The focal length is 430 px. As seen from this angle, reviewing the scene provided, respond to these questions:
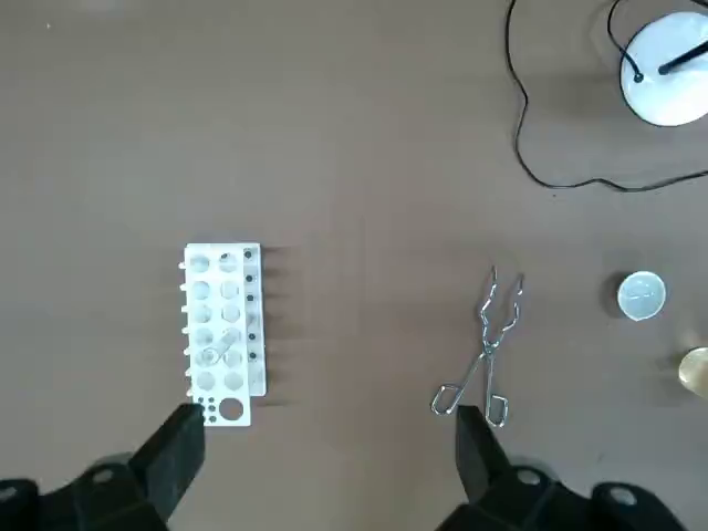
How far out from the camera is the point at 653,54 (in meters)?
0.549

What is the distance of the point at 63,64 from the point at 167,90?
0.459ft

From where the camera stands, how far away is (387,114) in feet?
1.876

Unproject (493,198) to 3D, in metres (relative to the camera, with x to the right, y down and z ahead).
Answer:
(0.189, -0.100, 0.586)

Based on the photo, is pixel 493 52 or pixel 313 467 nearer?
pixel 493 52

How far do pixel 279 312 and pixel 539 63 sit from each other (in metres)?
0.485

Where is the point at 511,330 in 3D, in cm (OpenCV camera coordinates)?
(22.2, 8.4, 61.0)

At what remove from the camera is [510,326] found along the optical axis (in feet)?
1.997

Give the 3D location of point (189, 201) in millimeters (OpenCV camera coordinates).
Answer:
(-228, -96, 587)

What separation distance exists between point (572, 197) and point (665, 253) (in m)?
0.157

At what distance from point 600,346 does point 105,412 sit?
72.7 centimetres

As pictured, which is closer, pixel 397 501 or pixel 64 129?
pixel 64 129

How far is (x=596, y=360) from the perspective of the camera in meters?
0.616

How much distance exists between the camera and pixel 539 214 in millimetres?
588

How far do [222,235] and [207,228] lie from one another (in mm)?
23

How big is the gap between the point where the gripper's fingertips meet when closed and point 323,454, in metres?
0.530

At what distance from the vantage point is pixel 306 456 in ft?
2.087

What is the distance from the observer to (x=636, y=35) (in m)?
0.554

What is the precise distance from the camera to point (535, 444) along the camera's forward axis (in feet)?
2.079

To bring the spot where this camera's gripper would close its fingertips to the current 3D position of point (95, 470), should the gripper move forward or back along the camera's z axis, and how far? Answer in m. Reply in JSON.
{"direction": "back", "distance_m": 0.059}

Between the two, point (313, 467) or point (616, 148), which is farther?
point (313, 467)

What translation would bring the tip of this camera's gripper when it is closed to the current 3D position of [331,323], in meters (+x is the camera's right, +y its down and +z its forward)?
(-0.026, 0.023, 0.453)

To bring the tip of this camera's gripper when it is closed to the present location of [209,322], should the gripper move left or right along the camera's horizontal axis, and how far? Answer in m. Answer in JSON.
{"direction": "left", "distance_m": 0.166}

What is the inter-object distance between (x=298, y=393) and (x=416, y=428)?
0.182 meters

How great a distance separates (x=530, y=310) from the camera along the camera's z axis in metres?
0.606
